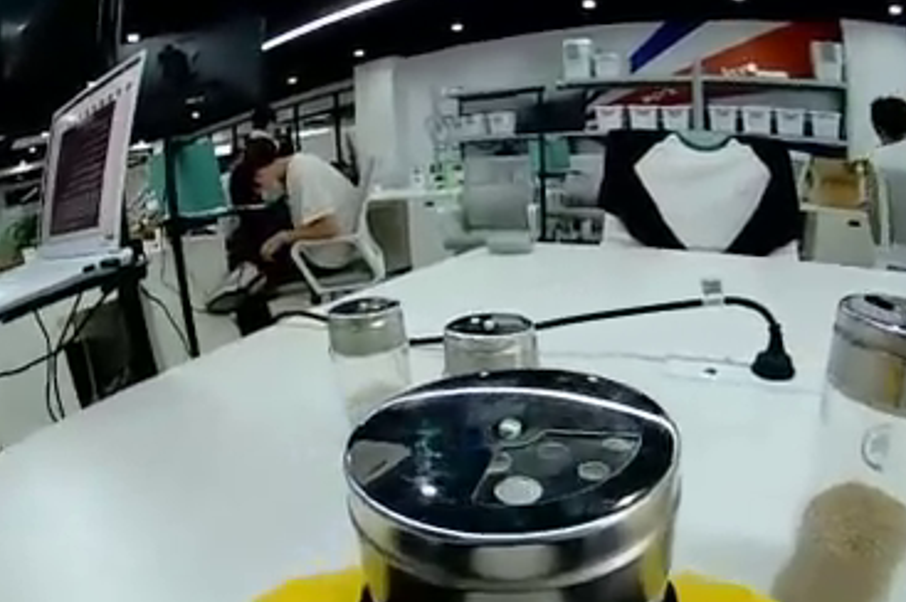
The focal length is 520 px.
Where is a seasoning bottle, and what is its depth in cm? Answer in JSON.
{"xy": [904, 356], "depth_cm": 11.8}
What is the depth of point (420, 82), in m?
5.615
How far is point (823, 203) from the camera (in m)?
2.292
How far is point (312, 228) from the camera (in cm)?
194.9
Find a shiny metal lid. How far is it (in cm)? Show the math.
Pixel: (361, 324)
Edges: (330, 332), (403, 320)
Apparent size = sqrt((403 - 330)**2 + (332 - 320)**2) = 74 px
Real size ~ 4.1 cm
Distance = focal length * real size / apparent size = 520 * 4.1 / 74 = 28.8 cm
